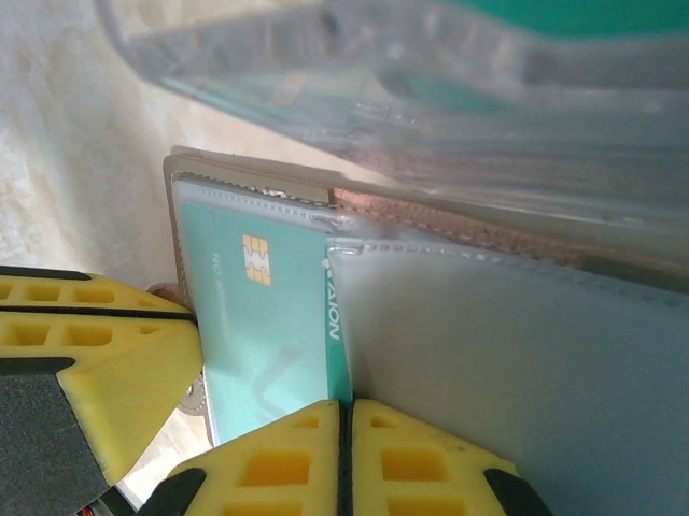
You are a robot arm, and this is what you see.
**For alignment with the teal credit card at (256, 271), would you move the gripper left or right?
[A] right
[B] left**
[B] left

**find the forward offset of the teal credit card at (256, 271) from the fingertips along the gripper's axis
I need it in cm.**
1.7cm.

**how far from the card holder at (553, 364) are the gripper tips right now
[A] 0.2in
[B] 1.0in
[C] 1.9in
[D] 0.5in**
[C] 1.9in

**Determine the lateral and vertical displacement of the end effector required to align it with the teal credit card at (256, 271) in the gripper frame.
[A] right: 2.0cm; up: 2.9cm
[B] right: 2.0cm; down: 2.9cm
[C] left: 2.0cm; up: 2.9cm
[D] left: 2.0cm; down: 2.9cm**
[C] left: 2.0cm; up: 2.9cm

